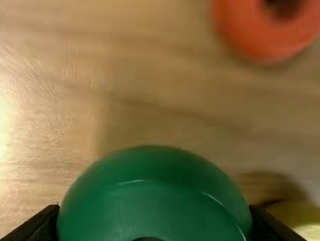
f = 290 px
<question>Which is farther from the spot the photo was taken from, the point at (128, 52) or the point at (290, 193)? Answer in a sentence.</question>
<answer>The more distant is the point at (290, 193).</answer>
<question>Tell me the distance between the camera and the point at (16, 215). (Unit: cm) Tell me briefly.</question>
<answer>Roughly 12.6 centimeters.</answer>
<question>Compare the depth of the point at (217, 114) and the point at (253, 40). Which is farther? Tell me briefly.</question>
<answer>Probably the point at (217, 114).</answer>
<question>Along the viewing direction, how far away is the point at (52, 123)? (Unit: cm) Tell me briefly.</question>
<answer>Approximately 11.9 centimeters.</answer>
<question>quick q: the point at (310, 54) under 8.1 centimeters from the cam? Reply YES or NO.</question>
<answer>NO</answer>
